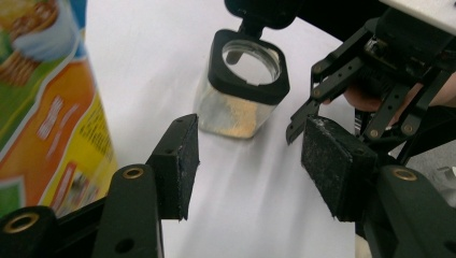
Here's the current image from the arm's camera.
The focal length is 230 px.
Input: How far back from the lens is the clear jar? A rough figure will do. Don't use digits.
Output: One hundred ninety-four millimetres
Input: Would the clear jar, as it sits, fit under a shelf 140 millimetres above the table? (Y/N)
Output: Y
